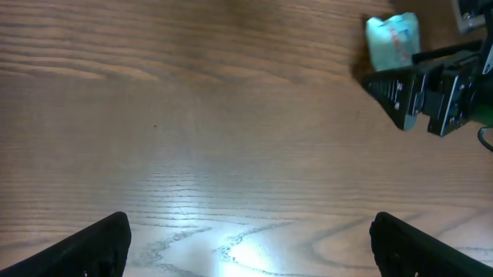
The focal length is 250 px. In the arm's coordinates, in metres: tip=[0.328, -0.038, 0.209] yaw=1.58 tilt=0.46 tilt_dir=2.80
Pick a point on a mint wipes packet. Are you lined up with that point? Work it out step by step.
Mint wipes packet: pixel (393, 34)
Spot straight below the gripper: (217, 161)
Gap right in the picture ≈ 0.219 m
Gap up in the picture ≈ 0.163 m
Picture right, in the arm's axes = (cos(yaw), sin(yaw)) = (cos(1.58), sin(1.58)) = (-0.009, 1.000)
Picture up, in the arm's axes = (-sin(yaw), cos(yaw)) = (-1.000, -0.009)
Move = gap right × picture right + gap up × picture up = 0.219 × (-0.009, 1.000) + 0.163 × (-1.000, -0.009) = (-0.165, 0.218) m
Target = tip + move = (0.328, -0.038) + (-0.165, 0.218) = (0.163, 0.180) m
Distance to move = √((-0.165)² + 0.218²) = 0.273 m
Lined up (within 0.02 m)? 0.273 ≥ 0.02, so no
